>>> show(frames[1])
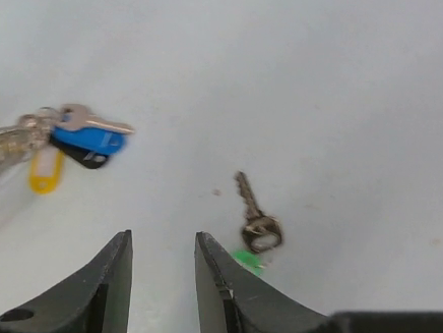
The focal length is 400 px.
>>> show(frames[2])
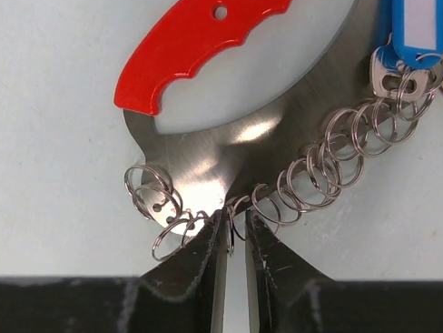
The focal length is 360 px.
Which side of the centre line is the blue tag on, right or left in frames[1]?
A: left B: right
A

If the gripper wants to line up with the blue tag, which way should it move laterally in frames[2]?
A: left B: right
B

